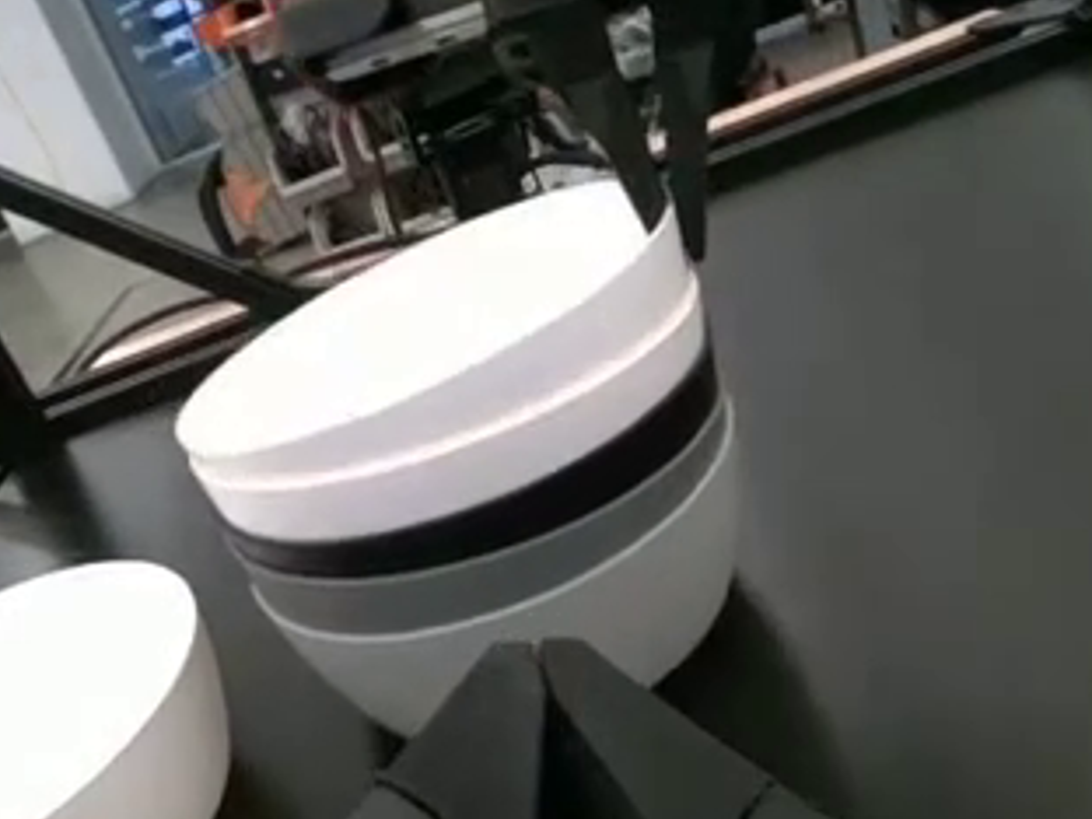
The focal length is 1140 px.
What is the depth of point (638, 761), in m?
0.079
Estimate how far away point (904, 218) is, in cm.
55.0
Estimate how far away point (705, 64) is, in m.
0.301
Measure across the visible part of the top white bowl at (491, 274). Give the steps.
Actual size: about 13.4 cm
Edges: (197, 465), (673, 227)
Apparent size = sqrt((673 - 197)^2 + (465 - 227)^2) = 532 px
